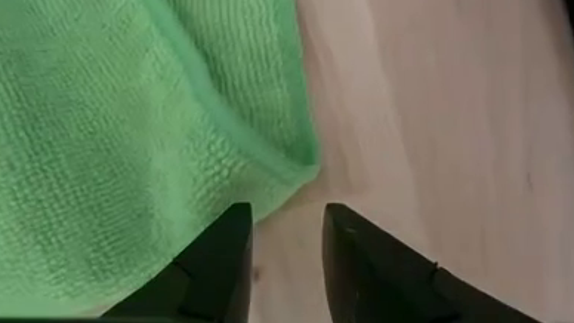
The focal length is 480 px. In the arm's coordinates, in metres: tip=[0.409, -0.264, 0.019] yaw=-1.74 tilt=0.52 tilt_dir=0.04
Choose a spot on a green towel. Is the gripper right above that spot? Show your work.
Green towel: at (36, 100)
Where the gripper would land: (289, 229)
Offset right in the image ~ -0.063 m
Offset up in the image ~ 0.033 m
Image right, in the arm's axes = (cos(yaw), sin(yaw)) = (cos(-1.74), sin(-1.74)) = (-0.168, -0.986)
Image up, in the arm's axes = (-sin(yaw), cos(yaw)) = (0.986, -0.168)
Move = offset right * image right + offset up * image up = -0.063 * (-0.168, -0.986) + 0.033 * (0.986, -0.168) = (0.043, 0.057) m
Target = tip + move = (0.409, -0.264) + (0.043, 0.057) = (0.452, -0.207) m
Length of the move = sqrt(0.043**2 + 0.057**2) = 0.071 m
Lined up (within 0.02 m)? 0.071 >= 0.02, so no
